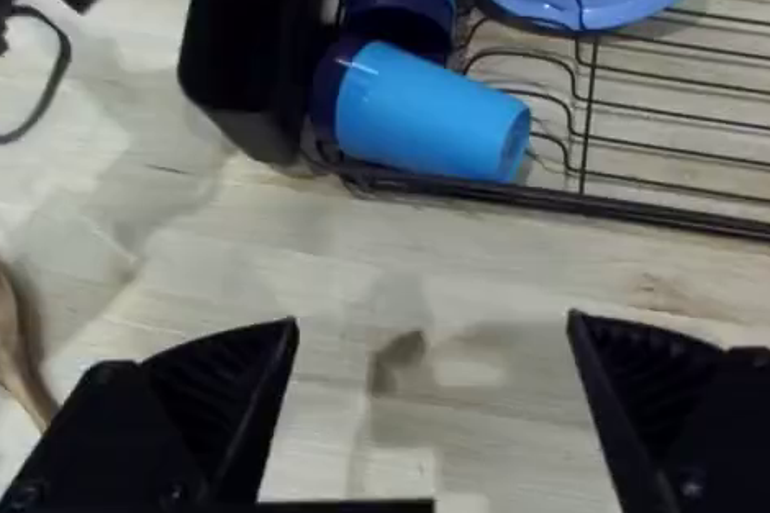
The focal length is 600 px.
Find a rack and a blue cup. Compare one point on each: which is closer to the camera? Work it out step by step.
Rack: pixel (718, 130), depth ≈ 44.9 cm
Blue cup: pixel (412, 118), depth ≈ 34.8 cm
Comparison: 34.8 < 44.9
Answer: blue cup
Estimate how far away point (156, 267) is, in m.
0.438
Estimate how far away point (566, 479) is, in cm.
41.5
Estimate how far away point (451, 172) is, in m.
0.355
